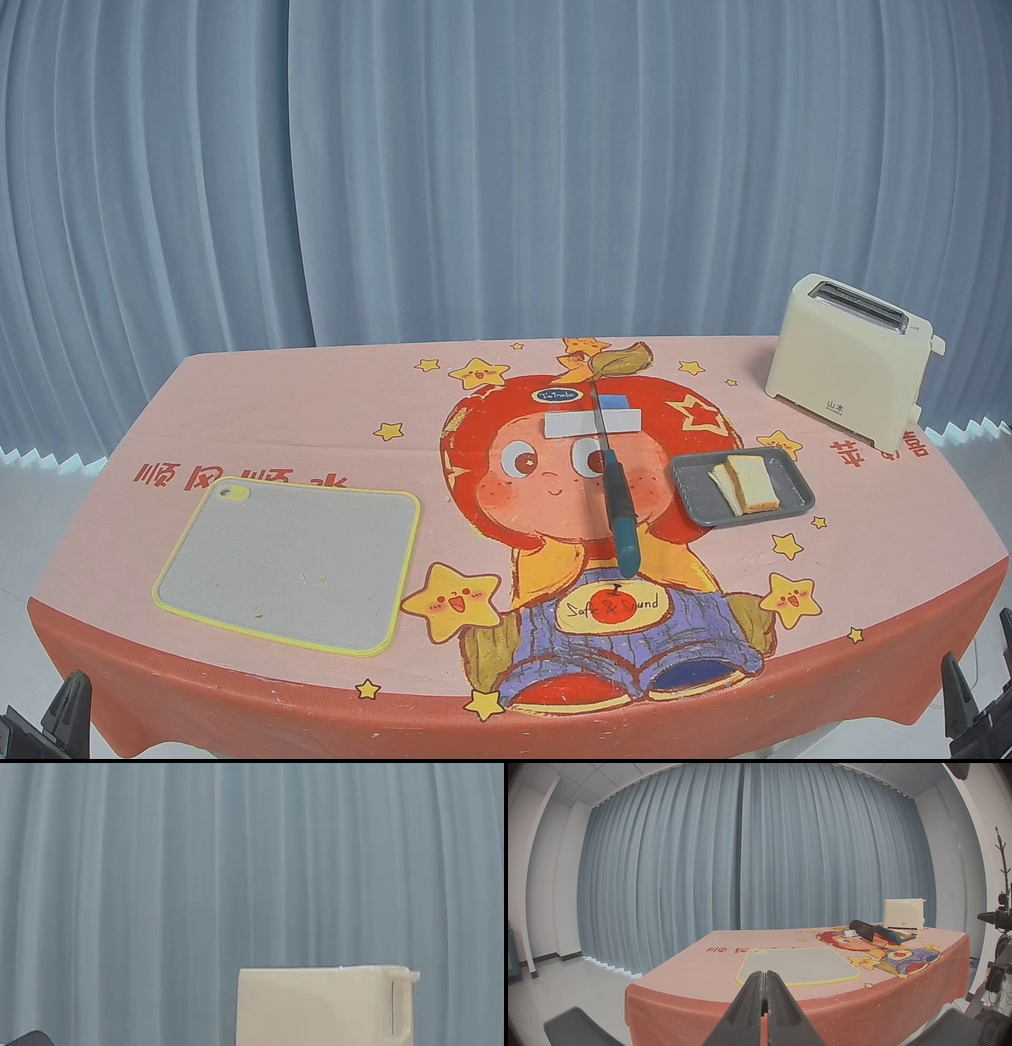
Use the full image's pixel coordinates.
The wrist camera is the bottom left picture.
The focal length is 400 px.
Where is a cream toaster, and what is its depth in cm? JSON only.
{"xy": [324, 1033], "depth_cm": 46.2}
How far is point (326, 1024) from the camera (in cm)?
46.1
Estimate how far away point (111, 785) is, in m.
1.27
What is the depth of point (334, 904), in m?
1.24
